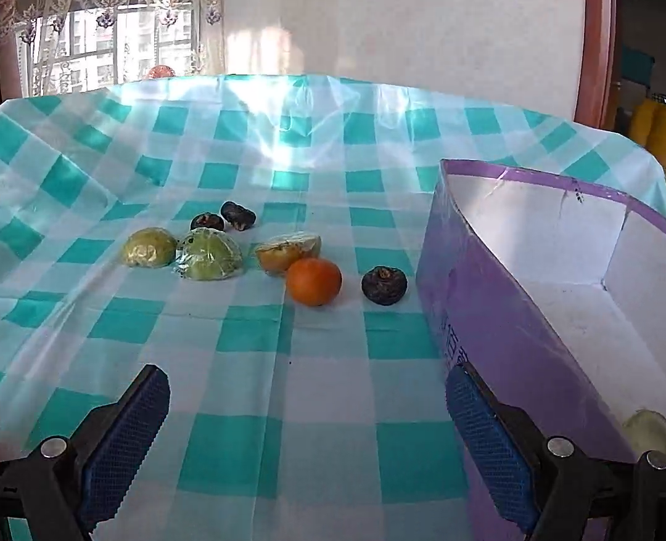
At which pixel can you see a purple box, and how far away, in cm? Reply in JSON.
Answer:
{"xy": [467, 284], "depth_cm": 19.7}

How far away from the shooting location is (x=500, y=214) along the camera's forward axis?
346 millimetres

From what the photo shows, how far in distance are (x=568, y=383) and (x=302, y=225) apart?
37.9 cm

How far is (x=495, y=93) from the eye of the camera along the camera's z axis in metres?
0.803

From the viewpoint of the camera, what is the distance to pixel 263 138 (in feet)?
2.007

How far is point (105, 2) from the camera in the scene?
0.881 m

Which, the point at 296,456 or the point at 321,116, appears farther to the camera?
the point at 321,116

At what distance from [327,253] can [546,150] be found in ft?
1.279

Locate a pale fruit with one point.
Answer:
[652, 434]

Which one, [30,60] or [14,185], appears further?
[30,60]

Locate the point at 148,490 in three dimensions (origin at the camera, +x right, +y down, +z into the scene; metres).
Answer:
(-0.099, 0.122, 0.165)

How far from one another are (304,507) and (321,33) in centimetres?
123.3

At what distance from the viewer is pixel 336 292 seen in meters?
0.308

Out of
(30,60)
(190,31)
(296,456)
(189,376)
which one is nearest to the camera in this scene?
(296,456)

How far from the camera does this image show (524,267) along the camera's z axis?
36.9 centimetres

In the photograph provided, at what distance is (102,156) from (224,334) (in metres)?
0.389

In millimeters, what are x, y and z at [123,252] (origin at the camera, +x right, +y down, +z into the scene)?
(-217, -19, 353)

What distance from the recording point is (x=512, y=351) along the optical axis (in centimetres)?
14.7

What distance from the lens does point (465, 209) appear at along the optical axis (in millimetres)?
341
